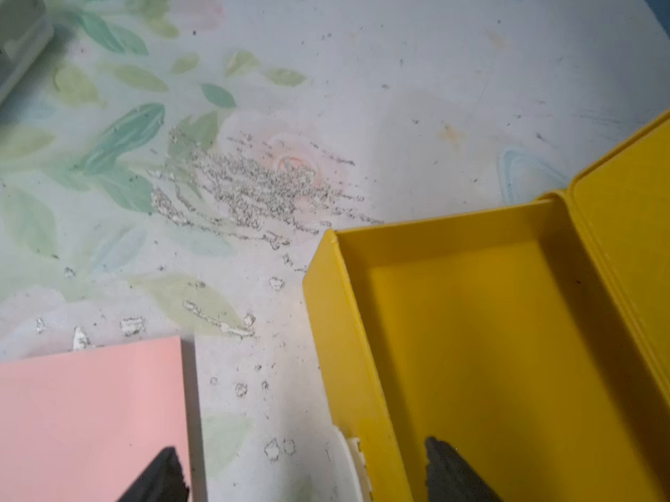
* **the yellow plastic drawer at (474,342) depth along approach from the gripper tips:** 107 mm
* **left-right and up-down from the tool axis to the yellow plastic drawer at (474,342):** Right 104 mm, down 51 mm
